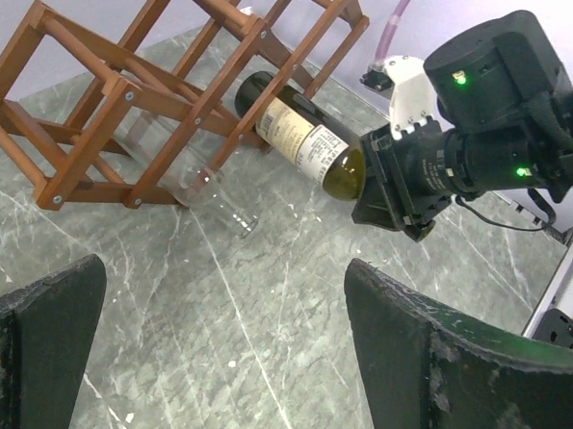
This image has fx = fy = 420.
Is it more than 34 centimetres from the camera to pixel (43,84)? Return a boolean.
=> true
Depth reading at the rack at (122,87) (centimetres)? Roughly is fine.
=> 30 centimetres
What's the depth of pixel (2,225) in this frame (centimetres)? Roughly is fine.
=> 45 centimetres
